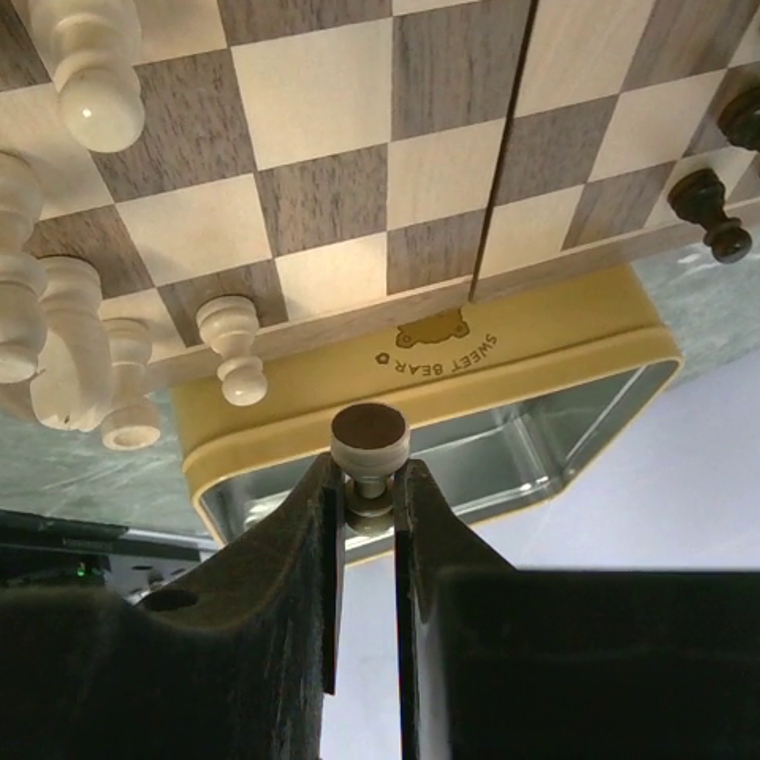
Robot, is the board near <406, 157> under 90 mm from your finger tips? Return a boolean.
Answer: True
